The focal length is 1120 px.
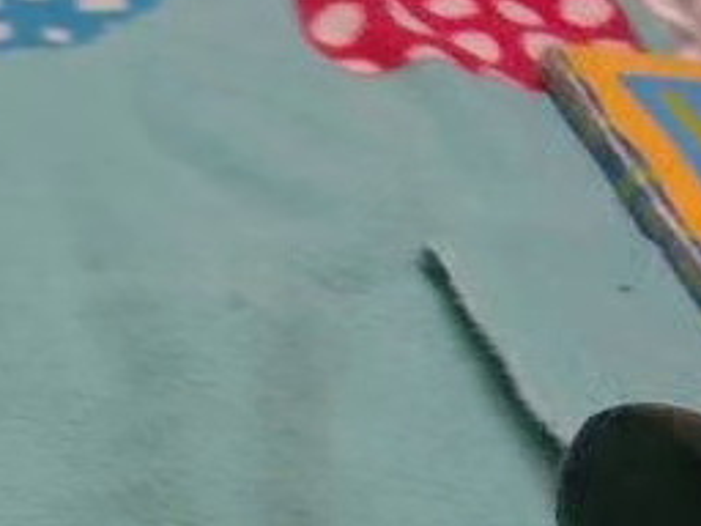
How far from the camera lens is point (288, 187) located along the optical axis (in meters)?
0.32

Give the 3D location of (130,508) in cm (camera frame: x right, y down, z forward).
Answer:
(-4.2, 4.7, 20.6)

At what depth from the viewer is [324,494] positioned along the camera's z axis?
0.737ft

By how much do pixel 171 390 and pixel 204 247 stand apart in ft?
0.19

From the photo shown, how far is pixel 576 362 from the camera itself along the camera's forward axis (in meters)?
0.28

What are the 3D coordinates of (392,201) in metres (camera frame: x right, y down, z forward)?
(0.011, -0.017, 0.323)

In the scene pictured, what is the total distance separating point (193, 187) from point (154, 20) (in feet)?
0.33

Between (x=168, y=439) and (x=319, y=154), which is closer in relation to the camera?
(x=168, y=439)

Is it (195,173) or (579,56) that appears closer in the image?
(195,173)

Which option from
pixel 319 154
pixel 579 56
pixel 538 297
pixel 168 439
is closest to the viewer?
pixel 168 439

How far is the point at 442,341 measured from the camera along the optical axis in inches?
10.83

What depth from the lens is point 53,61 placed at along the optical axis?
0.35 meters

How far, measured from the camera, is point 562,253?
32.0cm

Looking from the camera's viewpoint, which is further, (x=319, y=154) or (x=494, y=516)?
(x=319, y=154)

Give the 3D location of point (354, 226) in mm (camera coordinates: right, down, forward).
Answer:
(1, -9, 308)

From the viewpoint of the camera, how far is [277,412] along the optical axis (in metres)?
0.24

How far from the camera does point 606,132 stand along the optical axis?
37.8 cm

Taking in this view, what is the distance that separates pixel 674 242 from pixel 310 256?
109mm

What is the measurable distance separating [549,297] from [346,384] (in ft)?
0.23

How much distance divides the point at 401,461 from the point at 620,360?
0.07 m

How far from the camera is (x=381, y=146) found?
34.7 cm

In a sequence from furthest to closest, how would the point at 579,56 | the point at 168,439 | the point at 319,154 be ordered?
the point at 579,56, the point at 319,154, the point at 168,439

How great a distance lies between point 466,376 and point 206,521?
0.08 meters
